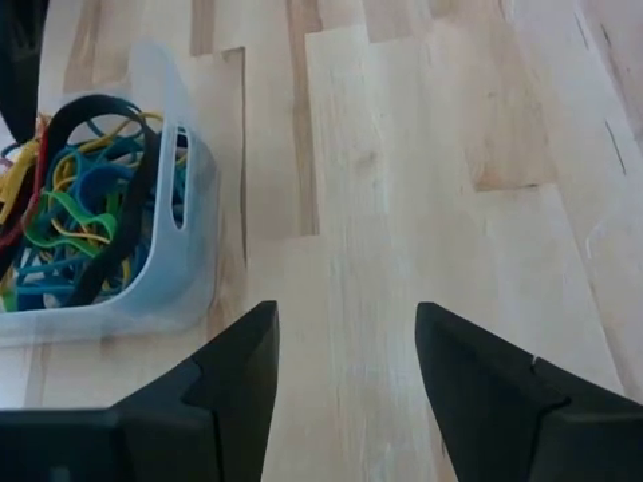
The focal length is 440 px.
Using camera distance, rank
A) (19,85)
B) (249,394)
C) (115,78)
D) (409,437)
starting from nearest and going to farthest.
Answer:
(249,394) < (19,85) < (409,437) < (115,78)

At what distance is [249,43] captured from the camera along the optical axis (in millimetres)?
312

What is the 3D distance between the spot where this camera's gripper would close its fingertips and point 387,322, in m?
0.119

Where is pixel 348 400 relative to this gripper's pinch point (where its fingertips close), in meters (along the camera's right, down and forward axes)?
(0.006, 0.058, 0.102)

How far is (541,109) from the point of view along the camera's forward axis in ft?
0.838

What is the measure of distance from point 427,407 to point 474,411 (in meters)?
0.139

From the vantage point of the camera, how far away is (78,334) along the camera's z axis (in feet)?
0.799

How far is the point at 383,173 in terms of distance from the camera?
0.256 meters

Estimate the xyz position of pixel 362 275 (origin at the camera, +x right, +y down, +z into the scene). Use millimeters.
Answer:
(22, 18, 235)

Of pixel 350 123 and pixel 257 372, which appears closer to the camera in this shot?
pixel 257 372

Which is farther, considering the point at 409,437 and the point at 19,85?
the point at 409,437

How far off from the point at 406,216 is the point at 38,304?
207 mm

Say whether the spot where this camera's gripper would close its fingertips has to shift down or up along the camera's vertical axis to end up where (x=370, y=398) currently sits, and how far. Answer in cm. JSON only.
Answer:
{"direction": "down", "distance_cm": 5.7}

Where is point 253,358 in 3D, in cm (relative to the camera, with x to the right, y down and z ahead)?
(-1.2, 2.1, 7.6)

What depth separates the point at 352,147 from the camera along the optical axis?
0.266 meters

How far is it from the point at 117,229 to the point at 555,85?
258 mm

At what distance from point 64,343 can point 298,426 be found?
14.6cm

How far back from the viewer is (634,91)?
0.250 m

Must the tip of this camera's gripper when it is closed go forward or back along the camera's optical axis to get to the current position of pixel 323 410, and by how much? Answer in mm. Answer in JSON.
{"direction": "forward", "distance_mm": 102}

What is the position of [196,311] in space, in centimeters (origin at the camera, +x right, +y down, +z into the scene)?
(-7.0, 3.9, 24.0)

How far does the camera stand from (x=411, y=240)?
238 mm

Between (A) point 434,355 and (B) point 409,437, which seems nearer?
(A) point 434,355

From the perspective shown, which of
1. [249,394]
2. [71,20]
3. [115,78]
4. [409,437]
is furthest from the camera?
[71,20]

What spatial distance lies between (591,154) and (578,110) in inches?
1.18

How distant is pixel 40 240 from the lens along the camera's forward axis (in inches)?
9.00

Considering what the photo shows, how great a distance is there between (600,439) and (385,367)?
0.171 meters

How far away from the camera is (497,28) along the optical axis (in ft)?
0.927
